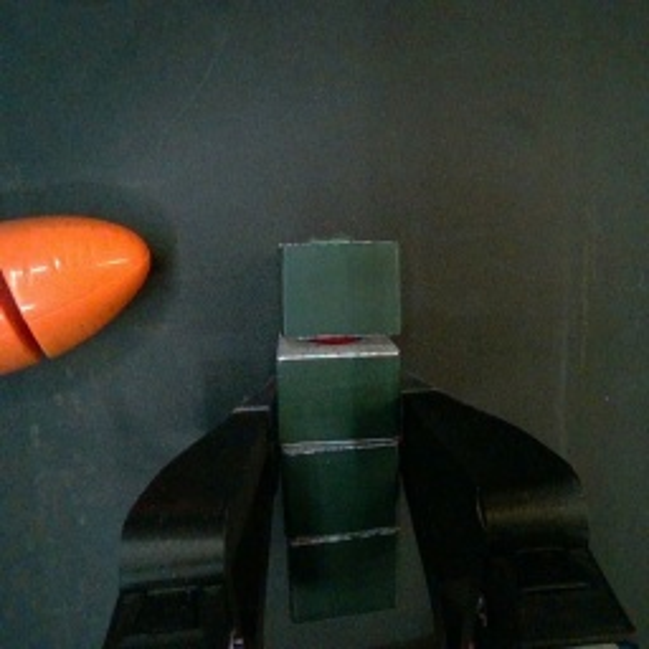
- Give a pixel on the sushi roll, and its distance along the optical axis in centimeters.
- No sushi roll visible
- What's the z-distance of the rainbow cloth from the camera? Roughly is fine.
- Not in this picture
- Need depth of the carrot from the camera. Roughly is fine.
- 13 cm
